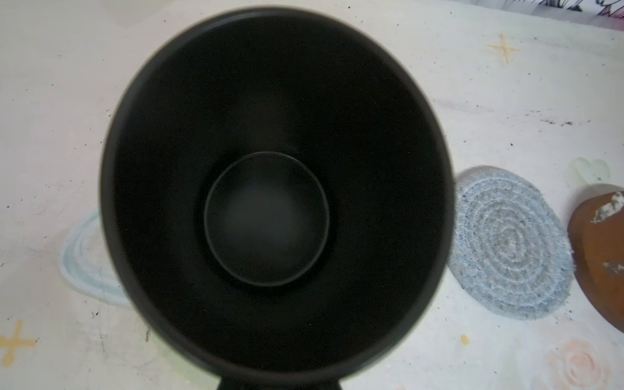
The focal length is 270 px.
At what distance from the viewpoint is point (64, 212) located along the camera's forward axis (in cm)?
17.3

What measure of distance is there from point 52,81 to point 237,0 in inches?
6.90

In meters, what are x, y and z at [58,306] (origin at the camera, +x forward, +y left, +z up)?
(0.158, 0.164, -0.067)

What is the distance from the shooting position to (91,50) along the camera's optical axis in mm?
210

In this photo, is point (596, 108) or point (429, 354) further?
point (596, 108)

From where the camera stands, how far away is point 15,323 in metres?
0.150

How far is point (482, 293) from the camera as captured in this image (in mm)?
216

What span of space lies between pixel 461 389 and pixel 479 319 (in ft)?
0.153

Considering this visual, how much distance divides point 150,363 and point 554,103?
40.3 cm

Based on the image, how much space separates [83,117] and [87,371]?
0.553 ft

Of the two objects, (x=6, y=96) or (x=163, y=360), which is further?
(x=6, y=96)

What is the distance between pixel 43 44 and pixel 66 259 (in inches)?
6.90

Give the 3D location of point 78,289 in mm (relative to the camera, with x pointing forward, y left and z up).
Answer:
(163, 154, -58)

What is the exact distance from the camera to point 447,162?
0.069m

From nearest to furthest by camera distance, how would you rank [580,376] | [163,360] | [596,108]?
[163,360], [580,376], [596,108]

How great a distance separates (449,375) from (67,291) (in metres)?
0.261

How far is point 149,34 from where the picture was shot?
0.226m

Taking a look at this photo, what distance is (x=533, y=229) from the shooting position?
9.49 inches

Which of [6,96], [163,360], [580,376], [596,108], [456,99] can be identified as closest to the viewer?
[163,360]

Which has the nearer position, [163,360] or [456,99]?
[163,360]

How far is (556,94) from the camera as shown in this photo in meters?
0.299

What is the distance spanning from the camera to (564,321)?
231 mm

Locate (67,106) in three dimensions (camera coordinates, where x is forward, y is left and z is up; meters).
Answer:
(0.193, 0.194, 0.066)
